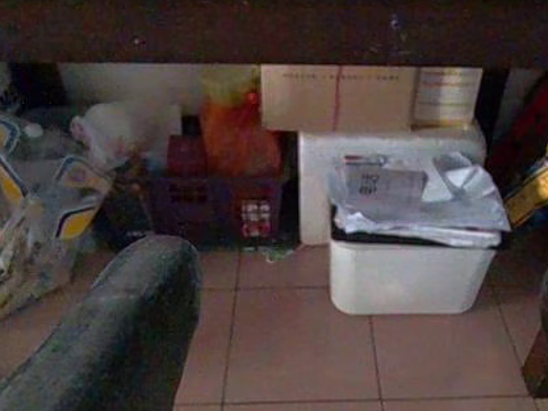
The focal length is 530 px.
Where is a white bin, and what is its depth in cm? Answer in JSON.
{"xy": [375, 279], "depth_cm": 98.8}
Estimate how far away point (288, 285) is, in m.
1.125
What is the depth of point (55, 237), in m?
0.972
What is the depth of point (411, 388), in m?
0.945
